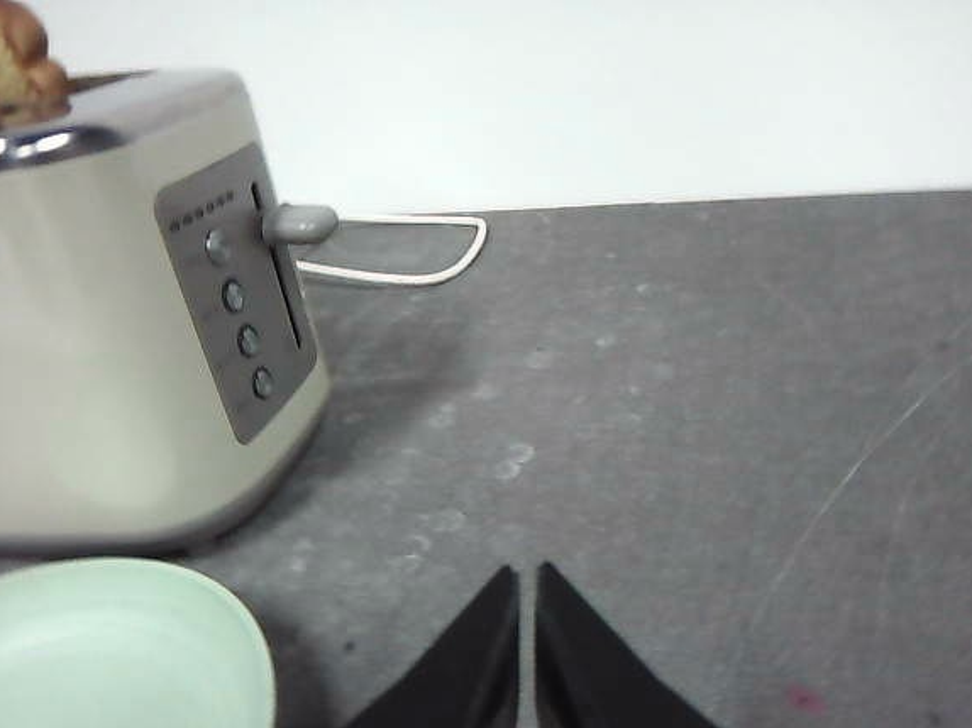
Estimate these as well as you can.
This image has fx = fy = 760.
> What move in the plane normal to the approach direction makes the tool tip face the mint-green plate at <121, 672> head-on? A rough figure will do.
Needs 0.15 m to the left and 0.13 m down to point at the mint-green plate at <121, 672>.
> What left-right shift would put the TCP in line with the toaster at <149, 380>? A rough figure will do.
Close to 0.14 m to the left.
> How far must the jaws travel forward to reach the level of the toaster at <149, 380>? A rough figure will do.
Around 0.17 m forward.
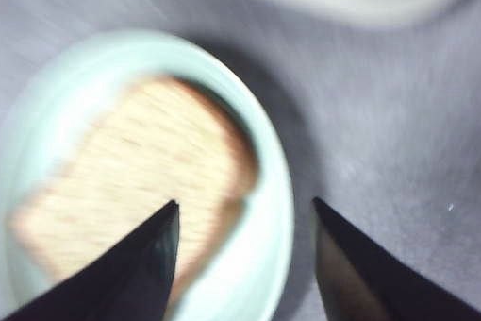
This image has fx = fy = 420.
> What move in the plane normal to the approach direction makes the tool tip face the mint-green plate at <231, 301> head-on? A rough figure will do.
Needs 0.01 m to the left and 0.11 m down to point at the mint-green plate at <231, 301>.
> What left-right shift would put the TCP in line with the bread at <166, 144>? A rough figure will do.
Close to 0.04 m to the left.
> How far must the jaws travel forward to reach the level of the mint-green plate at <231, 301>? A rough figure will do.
Around 0.07 m forward.
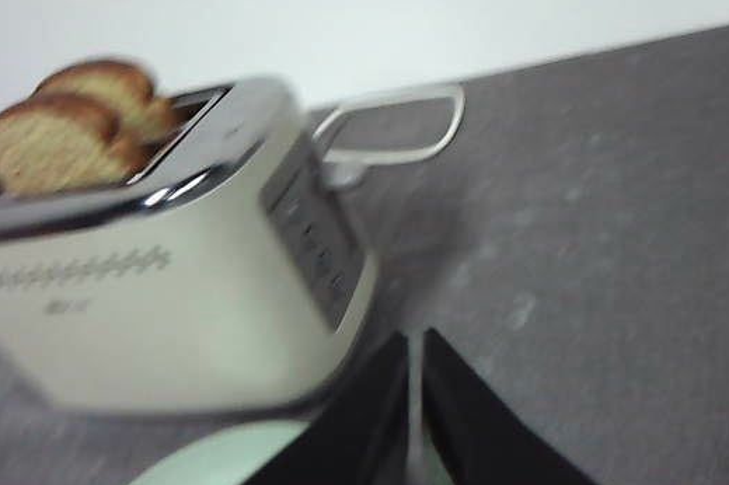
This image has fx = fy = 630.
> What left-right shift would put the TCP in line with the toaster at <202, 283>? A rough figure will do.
Close to 0.11 m to the left.
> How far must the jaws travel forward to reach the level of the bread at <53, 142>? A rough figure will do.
Around 0.23 m forward.
